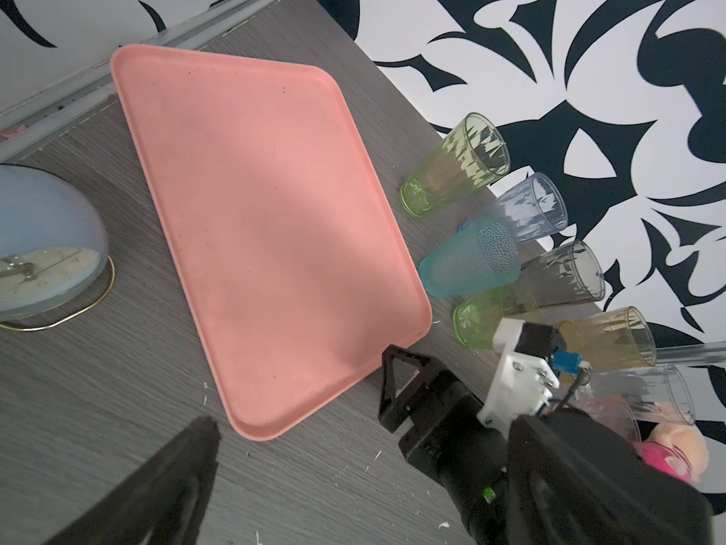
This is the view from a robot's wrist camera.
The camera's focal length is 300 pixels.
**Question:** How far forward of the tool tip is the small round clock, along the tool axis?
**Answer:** Around 8.7cm.

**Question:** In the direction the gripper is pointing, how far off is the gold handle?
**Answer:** Around 14.3cm.

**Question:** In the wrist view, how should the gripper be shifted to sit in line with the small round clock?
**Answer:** 17.9cm left, 3.0cm up.

